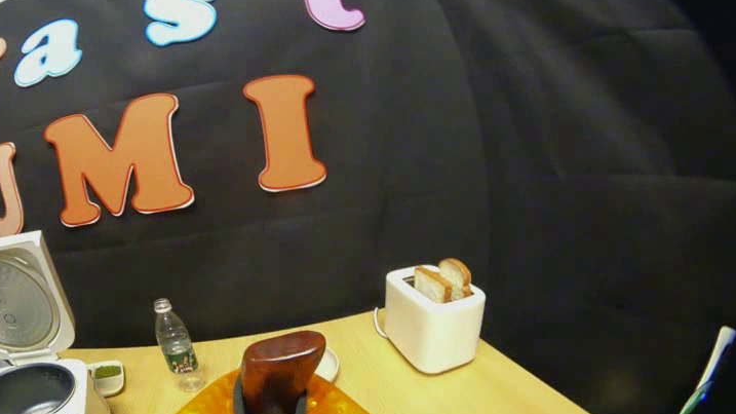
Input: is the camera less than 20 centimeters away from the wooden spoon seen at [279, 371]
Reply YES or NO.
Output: YES
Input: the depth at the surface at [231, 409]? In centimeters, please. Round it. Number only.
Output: 9
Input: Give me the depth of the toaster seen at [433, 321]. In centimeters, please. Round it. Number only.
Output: 50
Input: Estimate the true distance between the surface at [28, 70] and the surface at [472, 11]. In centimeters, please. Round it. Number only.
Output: 124
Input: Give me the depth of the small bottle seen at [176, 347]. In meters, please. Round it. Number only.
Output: 0.46
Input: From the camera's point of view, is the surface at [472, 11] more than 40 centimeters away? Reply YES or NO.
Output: YES
